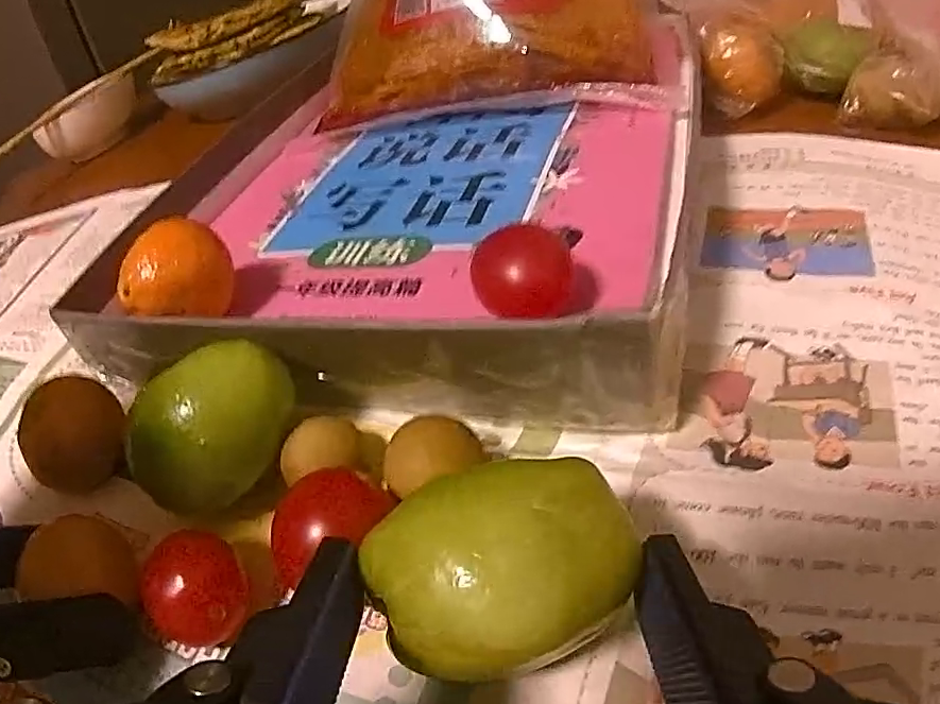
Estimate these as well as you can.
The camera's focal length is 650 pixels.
Calling sorted(objects, key=lambda o: o.y) on pixel coordinates with y pointing down, which is last, the red tomato at (192,585) or the orange at (175,269)?
[1] the red tomato
[2] the orange
Answer: [1]
In image coordinates where x increases rightward, what sign, positive or negative, does the horizontal displacement from the green apple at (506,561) to the red tomato at (192,585) have?
[1] negative
[2] positive
Answer: [1]
Interpolating halfway from the red tomato at (192,585) toward the green apple, is the new point to the left or right of where you started?
[1] right
[2] left
Answer: [1]
If a flash went off at the camera, which object would its light reach last, the orange at (175,269) or the green apple?
[1] the orange
[2] the green apple
Answer: [1]
Starting at the middle of the photo, does the path to the orange at (175,269) head away from or towards the left border?
[1] towards
[2] away from
Answer: [1]
If the orange at (175,269) and the green apple were slid sideways until both sat on one line of sight from the camera, which would block the view of the other, the orange at (175,269) or the green apple?
[1] the green apple
[2] the orange
Answer: [1]
